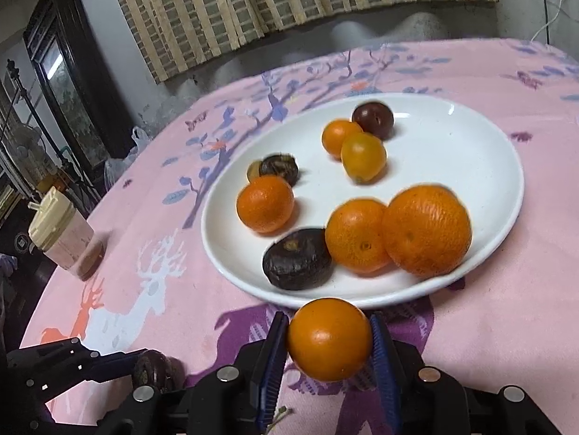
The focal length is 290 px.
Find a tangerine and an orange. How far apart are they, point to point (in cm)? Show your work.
Tangerine: at (266, 200), depth ~ 20.0 cm
Orange: at (329, 337), depth ~ 10.3 cm
Difference in the image plane ~ 8.0 cm
Depth difference = 20.0 - 10.3 = 9.7 cm
Total distance = sqrt(difference in the image plane**2 + depth difference**2) = sqrt(8.0**2 + 9.7**2) = 12.6 cm
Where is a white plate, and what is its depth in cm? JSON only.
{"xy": [443, 143], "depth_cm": 23.6}
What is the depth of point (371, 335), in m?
0.111
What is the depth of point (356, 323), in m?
0.107
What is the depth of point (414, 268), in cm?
12.8
